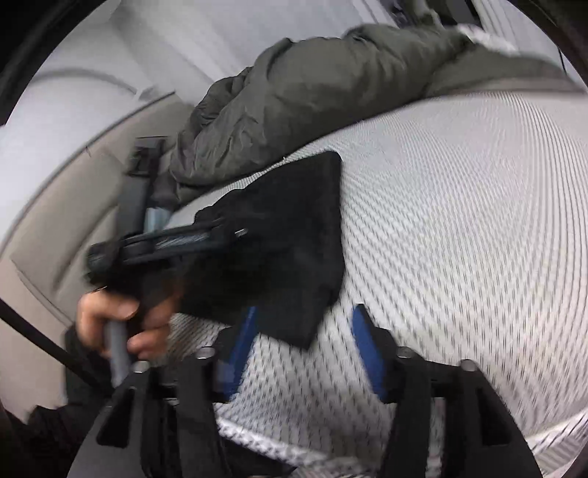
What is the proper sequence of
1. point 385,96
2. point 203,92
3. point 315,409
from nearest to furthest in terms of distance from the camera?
point 315,409 < point 385,96 < point 203,92

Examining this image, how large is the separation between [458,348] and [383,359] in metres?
0.090

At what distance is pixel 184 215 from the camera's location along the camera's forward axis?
730 millimetres

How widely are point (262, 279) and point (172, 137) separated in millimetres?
1583

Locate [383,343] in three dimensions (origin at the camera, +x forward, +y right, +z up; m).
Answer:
(0.082, 0.034, -0.037)

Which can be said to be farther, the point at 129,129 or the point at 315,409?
the point at 129,129

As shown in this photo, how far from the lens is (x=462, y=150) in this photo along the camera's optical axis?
22.8cm

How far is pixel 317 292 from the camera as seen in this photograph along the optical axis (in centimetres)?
20.0

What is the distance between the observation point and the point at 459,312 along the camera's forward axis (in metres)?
0.128

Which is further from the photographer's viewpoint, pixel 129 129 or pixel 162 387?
pixel 129 129

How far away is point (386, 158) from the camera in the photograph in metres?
0.302

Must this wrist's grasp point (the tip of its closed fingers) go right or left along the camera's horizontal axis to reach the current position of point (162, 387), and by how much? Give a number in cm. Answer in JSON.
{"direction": "left", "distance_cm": 5.3}

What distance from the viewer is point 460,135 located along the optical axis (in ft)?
0.821

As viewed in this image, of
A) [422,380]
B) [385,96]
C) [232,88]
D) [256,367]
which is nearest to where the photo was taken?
[422,380]

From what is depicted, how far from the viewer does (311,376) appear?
0.158 meters

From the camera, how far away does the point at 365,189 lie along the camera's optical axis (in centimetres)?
27.7

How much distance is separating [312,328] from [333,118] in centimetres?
51.2

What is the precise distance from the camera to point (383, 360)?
7.2 cm

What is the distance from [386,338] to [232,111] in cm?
78.7

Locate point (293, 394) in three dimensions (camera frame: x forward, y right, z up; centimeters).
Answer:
(15.4, -0.5, -11.3)

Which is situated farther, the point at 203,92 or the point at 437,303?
the point at 203,92

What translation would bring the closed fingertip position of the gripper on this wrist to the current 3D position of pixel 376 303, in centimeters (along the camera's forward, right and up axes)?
(4.2, 6.1, -0.5)

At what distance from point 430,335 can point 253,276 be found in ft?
0.633

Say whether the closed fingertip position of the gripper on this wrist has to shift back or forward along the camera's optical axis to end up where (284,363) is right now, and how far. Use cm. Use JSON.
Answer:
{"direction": "forward", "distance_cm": 4.8}

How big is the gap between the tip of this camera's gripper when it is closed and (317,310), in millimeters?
64

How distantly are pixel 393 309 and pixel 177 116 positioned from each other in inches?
74.69

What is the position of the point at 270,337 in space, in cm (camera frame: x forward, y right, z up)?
(20.0, -2.7, -8.0)
